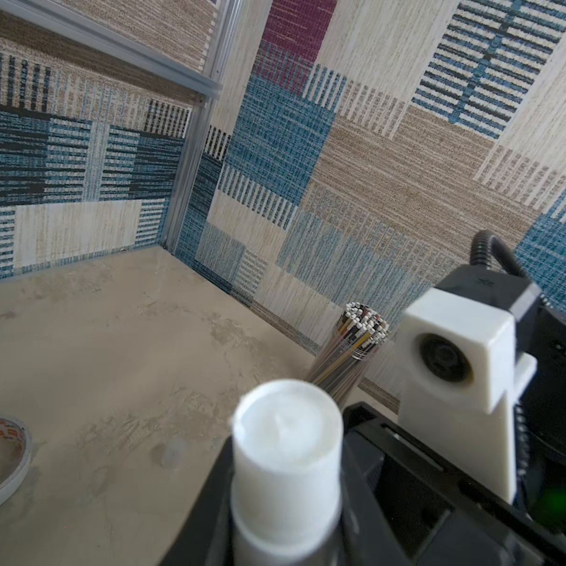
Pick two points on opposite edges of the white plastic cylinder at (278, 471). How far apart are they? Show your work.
Physical span ≈ 2.1 cm
Edges: (234, 471), (339, 473)
Span in the image = √((339 - 234)² + (473 - 471)²) = 105 px
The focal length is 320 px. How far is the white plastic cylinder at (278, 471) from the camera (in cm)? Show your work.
Distance = focal length × physical span / span in the image = 320 × 2.1 / 105 = 6.4 cm
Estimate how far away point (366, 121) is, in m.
0.611
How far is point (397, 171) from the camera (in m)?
0.609
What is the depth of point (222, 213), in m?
0.795
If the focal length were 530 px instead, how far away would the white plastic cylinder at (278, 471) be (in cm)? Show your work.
Distance = focal length × physical span / span in the image = 530 × 2.1 / 105 = 10.6 cm
